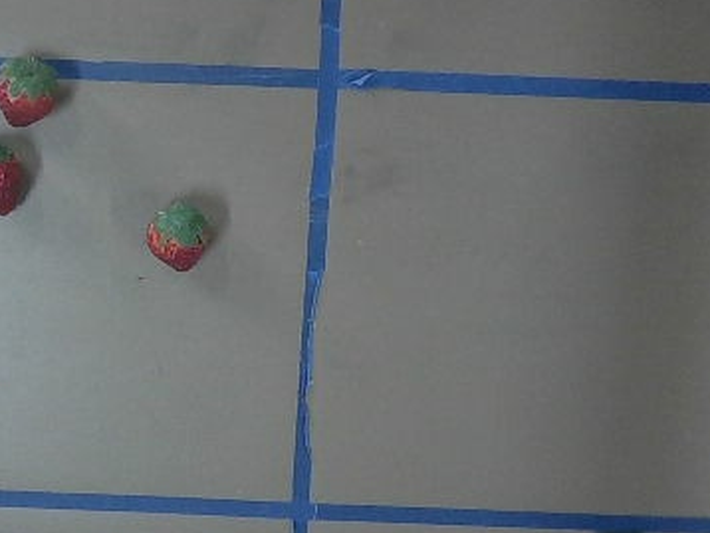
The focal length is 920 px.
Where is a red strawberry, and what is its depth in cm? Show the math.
Position in the image: (24, 86)
Edge pixels: (25, 58), (25, 125)
Span in pixels = 125 - 58 = 67 px
Real span: about 3.3 cm
Distance = focal length * real span / span in pixels = 920 * 3.3 / 67 = 45.3 cm
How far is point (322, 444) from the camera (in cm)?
50.7
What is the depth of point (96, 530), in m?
0.516
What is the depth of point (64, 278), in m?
0.492
